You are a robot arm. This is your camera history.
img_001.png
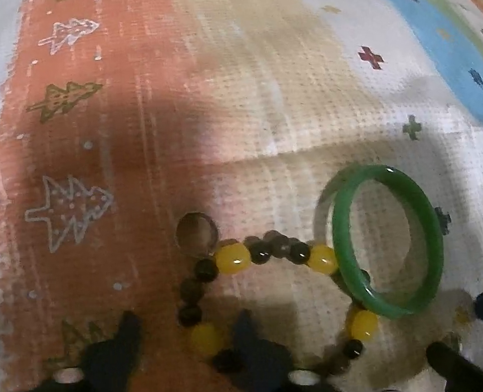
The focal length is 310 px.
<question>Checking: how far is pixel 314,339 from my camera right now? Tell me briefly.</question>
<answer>The camera sees pixel 314,339 at a depth of 11.5 cm.</answer>
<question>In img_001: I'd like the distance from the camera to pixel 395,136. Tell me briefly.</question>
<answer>The camera sees pixel 395,136 at a depth of 16.0 cm.</answer>
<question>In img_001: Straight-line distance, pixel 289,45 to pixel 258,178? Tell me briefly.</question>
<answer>Pixel 289,45 and pixel 258,178 sit about 9.6 cm from each other.</answer>
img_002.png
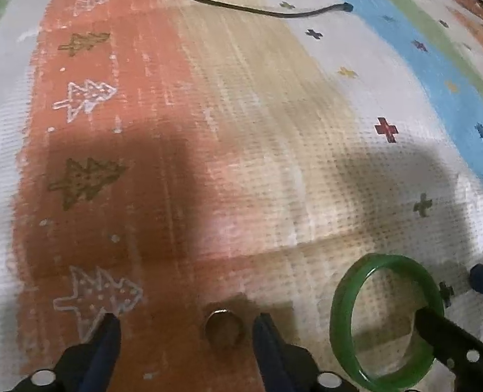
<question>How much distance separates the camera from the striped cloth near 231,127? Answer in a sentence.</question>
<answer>The striped cloth near 231,127 appears at a camera distance of 17.5 cm.</answer>
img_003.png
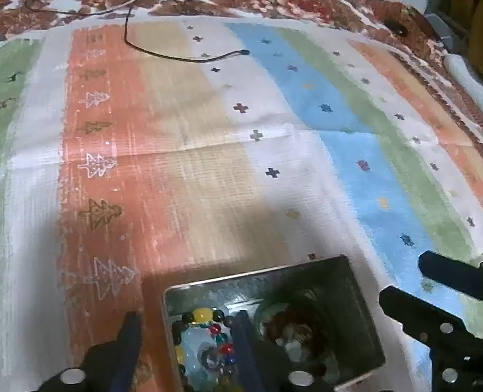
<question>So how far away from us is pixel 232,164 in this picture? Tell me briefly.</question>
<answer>The photo places pixel 232,164 at a depth of 34.3 cm.</answer>
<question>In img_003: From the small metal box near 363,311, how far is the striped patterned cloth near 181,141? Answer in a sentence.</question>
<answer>The Euclidean distance from the small metal box near 363,311 to the striped patterned cloth near 181,141 measures 26.1 cm.</answer>
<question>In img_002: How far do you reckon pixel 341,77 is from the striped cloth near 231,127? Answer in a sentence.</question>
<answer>The distance separating pixel 341,77 and the striped cloth near 231,127 is roughly 10.6 cm.</answer>
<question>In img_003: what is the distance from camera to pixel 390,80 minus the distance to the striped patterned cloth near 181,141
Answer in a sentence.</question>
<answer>Measured from the camera, pixel 390,80 sits behind the striped patterned cloth near 181,141 by 28.6 cm.</answer>
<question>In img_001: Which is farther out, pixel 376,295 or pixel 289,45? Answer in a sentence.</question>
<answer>Out of pixel 376,295 and pixel 289,45, the one further from the camera is pixel 289,45.</answer>
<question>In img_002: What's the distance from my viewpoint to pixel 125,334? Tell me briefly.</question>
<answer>The depth of pixel 125,334 is 11.5 cm.</answer>
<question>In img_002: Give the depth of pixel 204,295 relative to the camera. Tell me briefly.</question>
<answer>Pixel 204,295 appears at a camera distance of 13.0 cm.</answer>
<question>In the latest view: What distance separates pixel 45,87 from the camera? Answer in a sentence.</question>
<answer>The estimated depth of pixel 45,87 from the camera is 37.2 cm.</answer>
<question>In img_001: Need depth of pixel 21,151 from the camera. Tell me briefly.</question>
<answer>Pixel 21,151 lies at roughly 12.2 cm from the camera.</answer>
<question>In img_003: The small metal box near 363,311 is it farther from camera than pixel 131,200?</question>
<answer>no</answer>
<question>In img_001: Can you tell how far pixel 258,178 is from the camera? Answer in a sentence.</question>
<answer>From where the picture was taken, pixel 258,178 is about 13.7 cm away.</answer>
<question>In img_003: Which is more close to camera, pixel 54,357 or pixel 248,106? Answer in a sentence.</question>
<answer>Comparing pixel 54,357 and pixel 248,106, the smaller distance from the camera belongs to pixel 54,357.</answer>
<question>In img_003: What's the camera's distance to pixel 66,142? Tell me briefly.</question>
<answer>The z-distance from the camera to pixel 66,142 is 31.2 cm.</answer>
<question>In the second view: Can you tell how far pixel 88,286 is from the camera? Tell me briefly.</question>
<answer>The camera sees pixel 88,286 at a depth of 12.1 cm.</answer>
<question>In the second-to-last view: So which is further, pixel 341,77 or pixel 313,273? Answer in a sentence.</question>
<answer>Comparing pixel 341,77 with pixel 313,273, the object at greater depth is pixel 341,77.</answer>
